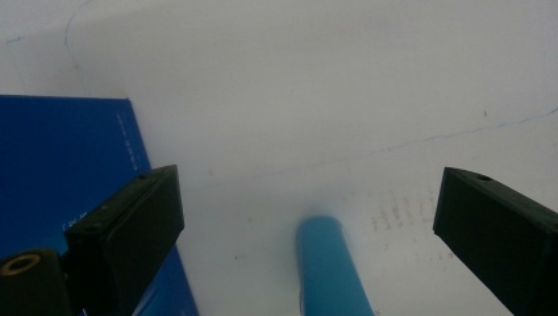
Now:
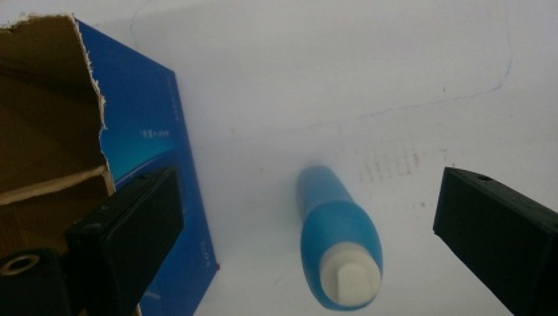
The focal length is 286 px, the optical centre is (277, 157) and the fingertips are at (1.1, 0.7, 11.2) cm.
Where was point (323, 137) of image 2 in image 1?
[327, 179]
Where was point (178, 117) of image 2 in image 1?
[137, 165]
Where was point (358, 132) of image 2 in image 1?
[372, 171]
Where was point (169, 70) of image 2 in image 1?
[120, 101]
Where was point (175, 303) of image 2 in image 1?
out of view
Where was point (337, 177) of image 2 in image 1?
[345, 226]
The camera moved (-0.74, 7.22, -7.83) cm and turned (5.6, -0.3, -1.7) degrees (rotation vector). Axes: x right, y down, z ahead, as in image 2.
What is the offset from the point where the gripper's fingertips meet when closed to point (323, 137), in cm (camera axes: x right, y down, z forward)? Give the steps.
Same point in image 1: (327, 179)
Lens distortion: small
Corrected for the turn = (327, 179) rotated by (-5.6, 0.3, 1.7) degrees = (328, 209)
Parallax in y = 209 - 137 = 72 px
Pixels from centre = 209 - 157 = 52 px
Depth = (focal length × move down - pixels from centre × move ahead) / parallax = (286 × 7.22 - 52 × (-7.83)) / 72 = (2064.92 - (-407.16)) / 72 = 2472.08 / 72 = 34.3 cm
Right of the camera = (x - centre x) × depth / focal length = (323 - 277) × 34.3 / 286 = 5.5 cm
Down from the camera = (y - centre y) × depth / focal length = (137 - 157) × 34.3 / 286 = -2.4 cm
From the fingertips = (right, down, depth) - fingertips = (5.5, -2.4, 34.3) - (1.1, 0.7, 11.2) = (4.4, -3.1, 23.1) cm
If I closed now, would that point be between the fingertips? no
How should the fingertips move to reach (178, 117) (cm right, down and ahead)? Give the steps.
Same point in image 1: (137, 165)
Lens distortion: small
Corrected for the turn = (137, 165) rotated by (-5.6, 0.3, 1.7) degrees = (137, 189)
Parallax in y = 189 - 117 = 72 px
Pixels from centre = 189 - 157 = 32 px
Depth = (focal length × move down - pixels from centre × move ahead) / parallax = (286 × 7.22 - 32 × (-7.83)) / 72 = (2064.92 - (-250.56)) / 72 = 2315.48 / 72 = 32.2 cm
Right of the camera = (x - centre x) × depth / focal length = (178 - 277) × 32.2 / 286 = -11.1 cm
Down from the camera = (y - centre y) × depth / focal length = (117 - 157) × 32.2 / 286 = -4.5 cm
From the fingertips = (right, down, depth) - fingertips = (-11.1, -4.5, 32.2) - (1.1, 0.7, 11.2) = (-12.2, -5.2, 21.0) cm
If I closed now, would that point be between the fingertips? no
